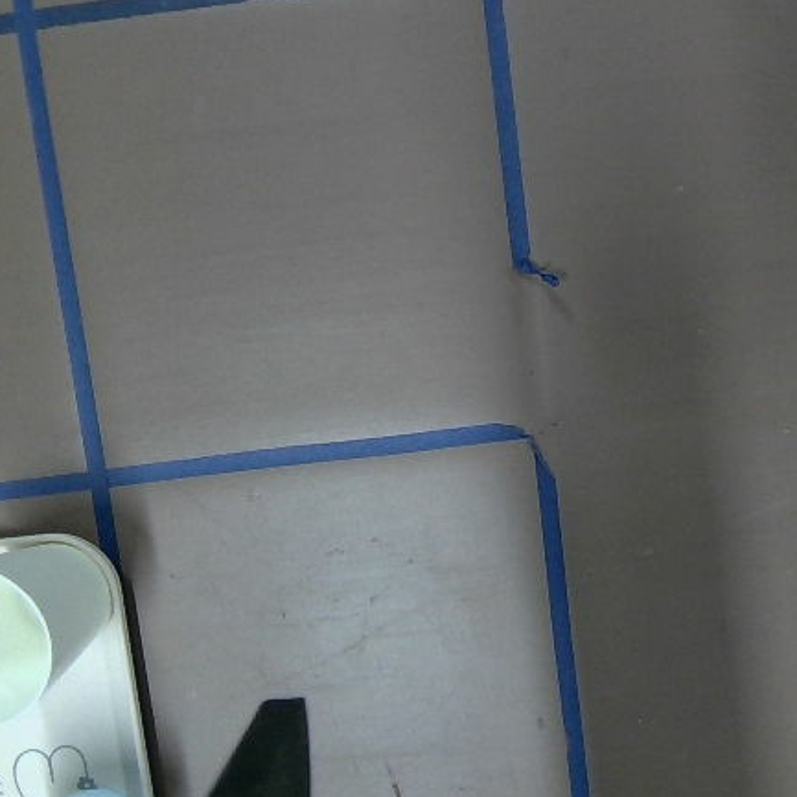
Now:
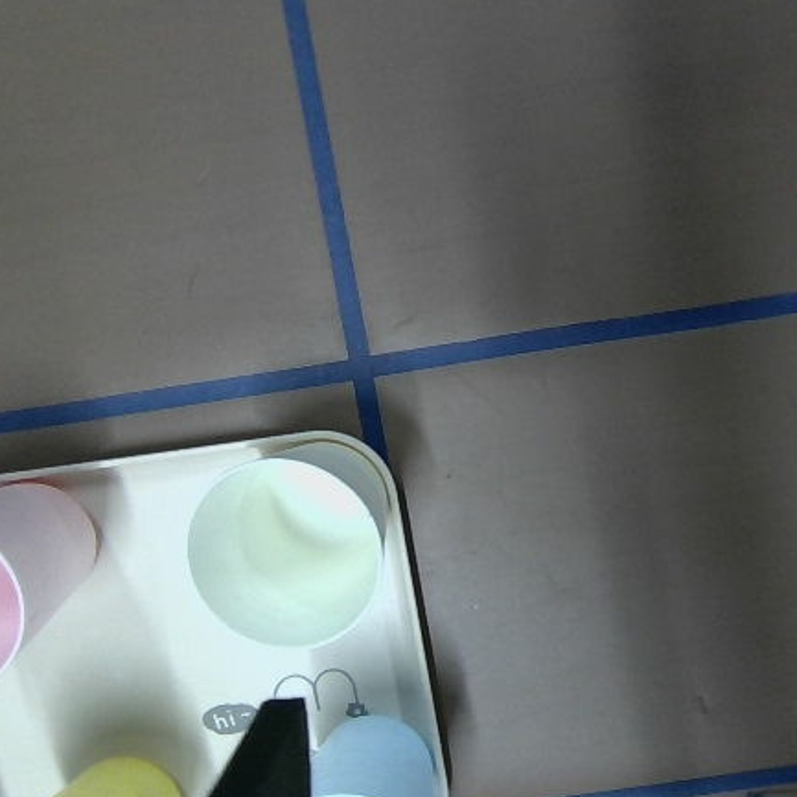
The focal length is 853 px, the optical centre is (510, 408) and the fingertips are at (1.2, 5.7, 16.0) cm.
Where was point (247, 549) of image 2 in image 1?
out of view
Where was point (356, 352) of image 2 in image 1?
[94, 466]
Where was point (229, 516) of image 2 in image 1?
out of view
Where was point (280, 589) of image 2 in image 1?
out of view
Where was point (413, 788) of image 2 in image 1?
out of view
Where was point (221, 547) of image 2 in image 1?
out of view
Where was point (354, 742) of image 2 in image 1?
out of view
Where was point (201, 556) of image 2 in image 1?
out of view
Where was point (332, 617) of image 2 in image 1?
[19, 700]
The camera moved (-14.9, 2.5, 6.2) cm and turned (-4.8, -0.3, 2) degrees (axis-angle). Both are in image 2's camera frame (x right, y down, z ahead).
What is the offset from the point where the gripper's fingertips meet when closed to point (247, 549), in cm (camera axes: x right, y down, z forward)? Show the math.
In image 1: out of view, so can't triangulate
Depth by eye ≈ 38.4 cm
Right of the camera = (x - centre x) × depth / focal length = (247 - 510) × 38.4 / 853 = -11.8 cm
Down from the camera = (y - centre y) × depth / focal length = (549 - 408) × 38.4 / 853 = 6.3 cm
Offset = (right, down, depth) - fingertips = (-11.8, 6.3, 38.4) - (1.2, 5.7, 16.0) = (-13.0, 0.6, 22.4) cm
Between the fingers? no
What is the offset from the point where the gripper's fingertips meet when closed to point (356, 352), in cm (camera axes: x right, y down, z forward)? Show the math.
In image 1: (94, 466)
Lens distortion: small
Corrected for the turn = (94, 466) rotated by (4.8, 0.3, -2) degrees = (102, 409)
Shift in x = 102 - 356 = -254 px
Pixels from centre = 102 - 510 = -408 px
Depth = (focal length × move right - pixels from centre × move ahead) / shift = (853 × (-14.9) - (-408) × 6.2) / (-254) = (-12709.7 - (-2529.6)) / (-254) = -10180.1 / (-254) = 40.1 cm
Right of the camera = (x - centre x) × depth / focal length = (356 - 510) × 40.1 / 853 = -7.2 cm
Down from the camera = (y - centre y) × depth / focal length = (352 - 408) × 40.1 / 853 = -2.6 cm
Offset = (right, down, depth) - fingertips = (-7.2, -2.6, 40.1) - (1.2, 5.7, 16.0) = (-8.4, -8.3, 24.1) cm
Between the fingers? no
